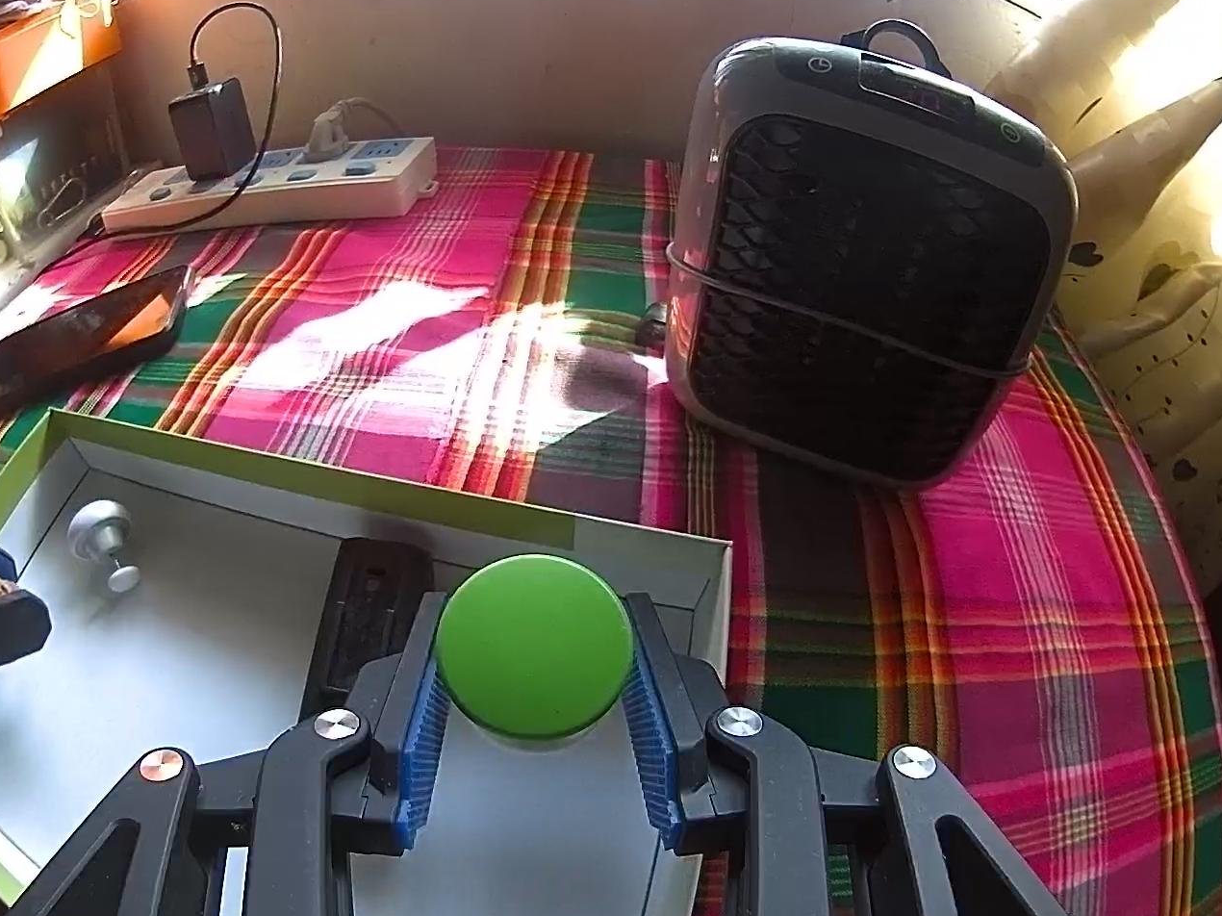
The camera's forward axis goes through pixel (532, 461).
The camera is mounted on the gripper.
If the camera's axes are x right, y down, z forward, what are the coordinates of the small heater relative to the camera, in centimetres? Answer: [8.7, -5.9, 12.3]
